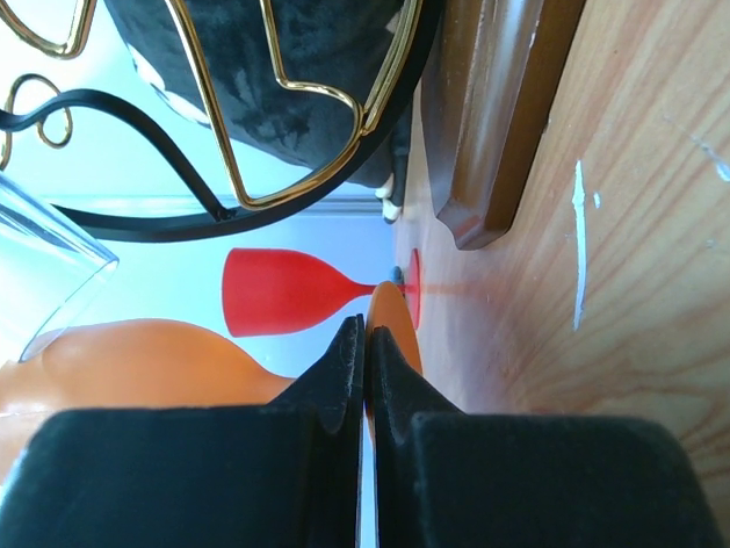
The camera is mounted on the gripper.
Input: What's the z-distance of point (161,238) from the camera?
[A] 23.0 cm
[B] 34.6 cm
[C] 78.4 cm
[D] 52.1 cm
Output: A
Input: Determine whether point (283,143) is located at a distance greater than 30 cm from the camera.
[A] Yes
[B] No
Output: A
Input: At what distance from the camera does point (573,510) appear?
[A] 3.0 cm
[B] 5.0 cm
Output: A
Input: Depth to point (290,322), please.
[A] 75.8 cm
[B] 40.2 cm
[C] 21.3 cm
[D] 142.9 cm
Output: B
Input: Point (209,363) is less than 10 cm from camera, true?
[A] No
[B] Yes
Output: A
